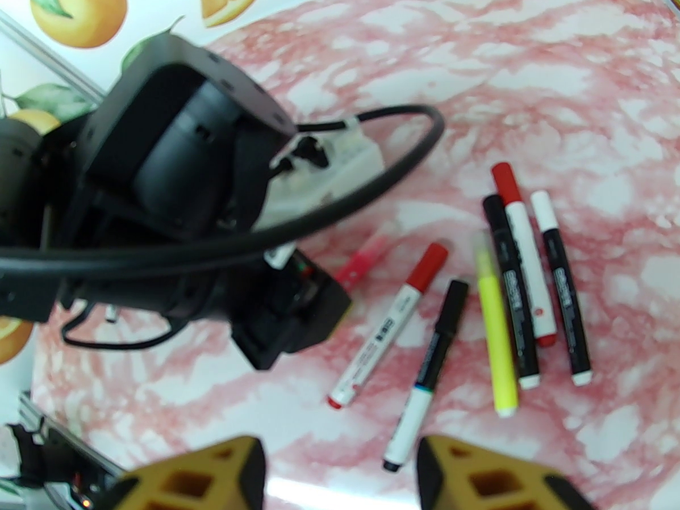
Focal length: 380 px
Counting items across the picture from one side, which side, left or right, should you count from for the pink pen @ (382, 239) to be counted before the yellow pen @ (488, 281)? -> left
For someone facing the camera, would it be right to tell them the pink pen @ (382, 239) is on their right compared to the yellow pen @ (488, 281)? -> yes
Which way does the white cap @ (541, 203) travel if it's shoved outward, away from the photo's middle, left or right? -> right
